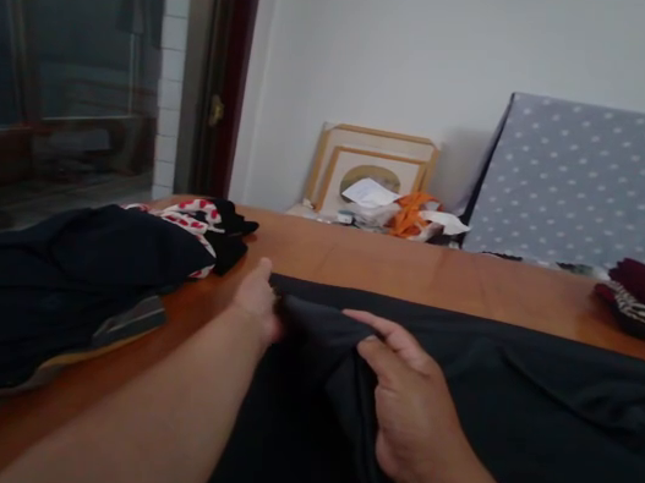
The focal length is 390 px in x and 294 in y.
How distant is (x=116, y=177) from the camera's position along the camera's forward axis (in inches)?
75.11

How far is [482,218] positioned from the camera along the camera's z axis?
1370 millimetres

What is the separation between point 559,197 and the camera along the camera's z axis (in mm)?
1280

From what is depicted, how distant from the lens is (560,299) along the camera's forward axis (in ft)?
2.360

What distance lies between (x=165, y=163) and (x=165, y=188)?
150 millimetres

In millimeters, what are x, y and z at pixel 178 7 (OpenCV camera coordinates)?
(-466, -999, 1164)

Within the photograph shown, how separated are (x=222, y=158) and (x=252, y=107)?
1.217 ft

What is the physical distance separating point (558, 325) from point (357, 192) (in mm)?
1051

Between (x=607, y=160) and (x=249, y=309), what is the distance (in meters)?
1.345

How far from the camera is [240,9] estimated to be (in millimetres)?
1149

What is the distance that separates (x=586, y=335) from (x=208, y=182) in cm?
131.6

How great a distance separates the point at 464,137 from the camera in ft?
4.546

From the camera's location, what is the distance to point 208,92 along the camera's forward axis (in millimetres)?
1272

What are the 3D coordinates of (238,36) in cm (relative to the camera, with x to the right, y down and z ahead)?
(-28.3, -91.0, 121.0)

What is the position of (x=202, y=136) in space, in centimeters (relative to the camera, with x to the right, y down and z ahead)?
(-43.6, -51.0, 140.0)

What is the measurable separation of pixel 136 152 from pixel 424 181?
1.298 metres

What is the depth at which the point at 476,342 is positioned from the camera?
0.537 meters

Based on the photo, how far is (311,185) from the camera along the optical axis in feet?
5.577
